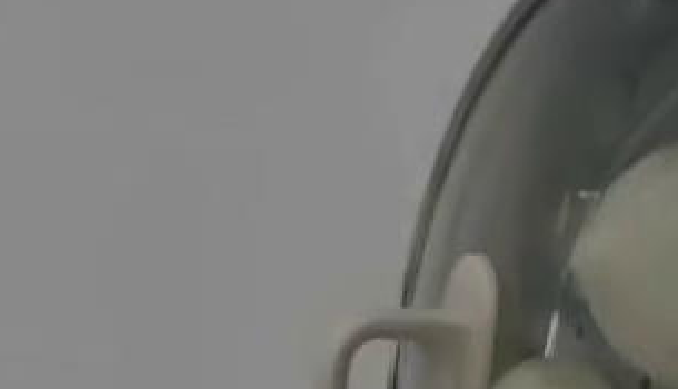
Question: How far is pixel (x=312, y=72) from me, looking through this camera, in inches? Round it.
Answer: 22 in, roughly.

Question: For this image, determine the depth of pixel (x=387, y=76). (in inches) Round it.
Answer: Estimated at 22 in.

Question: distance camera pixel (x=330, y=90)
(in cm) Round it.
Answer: It's about 56 cm away.

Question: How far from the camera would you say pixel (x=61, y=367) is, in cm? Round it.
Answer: Roughly 51 cm.

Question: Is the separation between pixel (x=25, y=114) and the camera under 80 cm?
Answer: yep

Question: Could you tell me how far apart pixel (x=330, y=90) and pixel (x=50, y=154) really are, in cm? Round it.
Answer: Around 21 cm, point to point.

